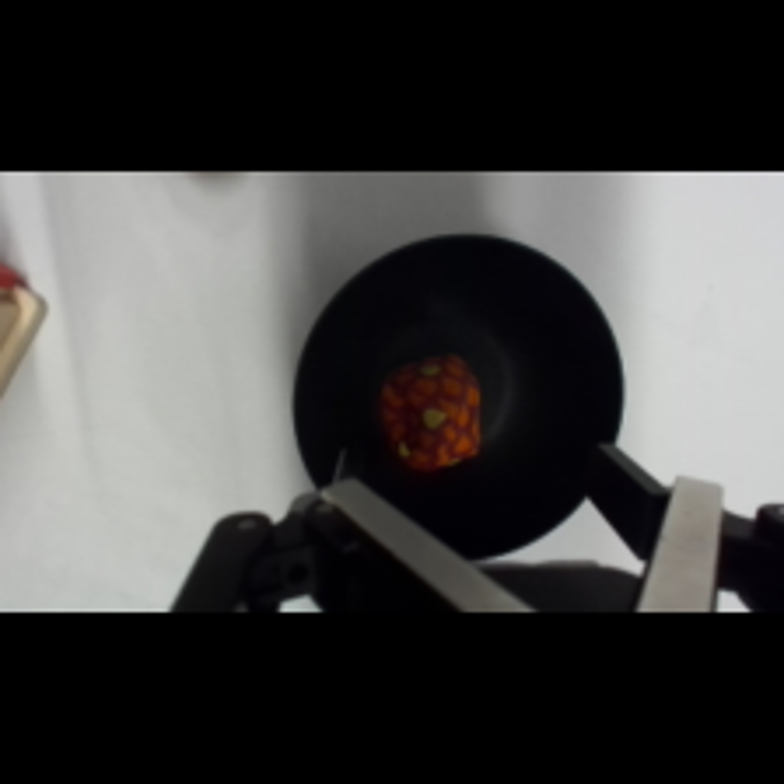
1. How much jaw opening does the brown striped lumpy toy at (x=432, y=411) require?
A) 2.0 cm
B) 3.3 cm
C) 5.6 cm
C
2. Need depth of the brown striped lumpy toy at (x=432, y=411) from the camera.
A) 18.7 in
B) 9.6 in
B
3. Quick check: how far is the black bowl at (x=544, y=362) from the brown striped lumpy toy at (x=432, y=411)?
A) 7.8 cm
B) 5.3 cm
A
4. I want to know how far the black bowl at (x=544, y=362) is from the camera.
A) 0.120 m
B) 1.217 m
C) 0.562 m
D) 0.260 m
D
